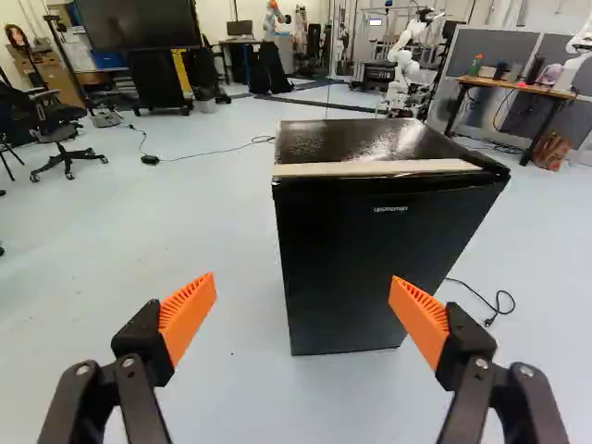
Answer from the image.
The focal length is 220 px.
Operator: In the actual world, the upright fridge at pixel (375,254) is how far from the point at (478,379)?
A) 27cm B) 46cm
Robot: B) 46cm
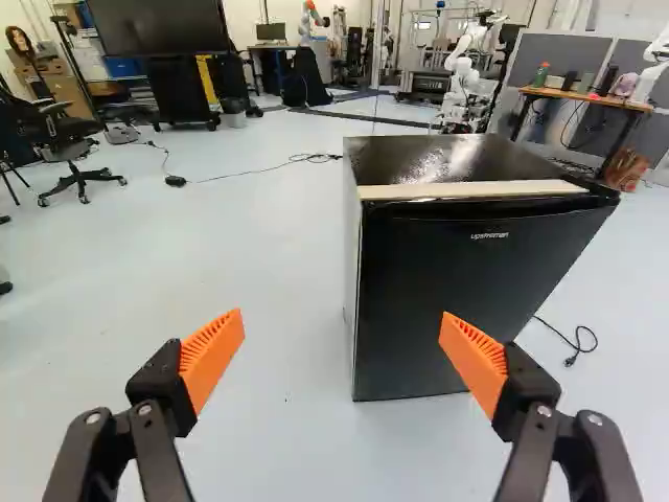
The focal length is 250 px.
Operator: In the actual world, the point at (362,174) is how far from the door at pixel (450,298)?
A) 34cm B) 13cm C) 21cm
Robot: A) 34cm
